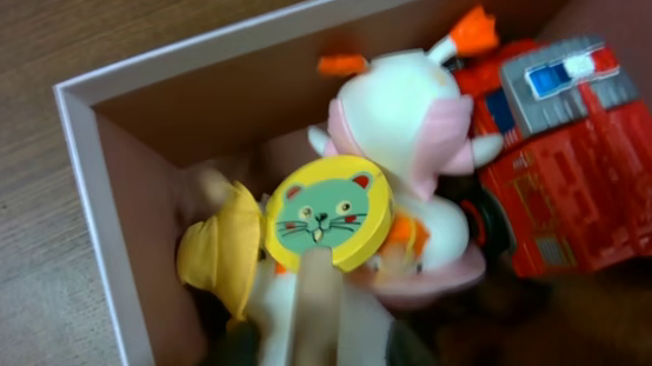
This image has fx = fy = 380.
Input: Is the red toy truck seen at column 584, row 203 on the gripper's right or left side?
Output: Right
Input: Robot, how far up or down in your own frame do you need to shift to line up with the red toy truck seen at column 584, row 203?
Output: 2.0 centimetres up
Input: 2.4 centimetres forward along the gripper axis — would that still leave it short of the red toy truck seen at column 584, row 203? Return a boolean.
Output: True
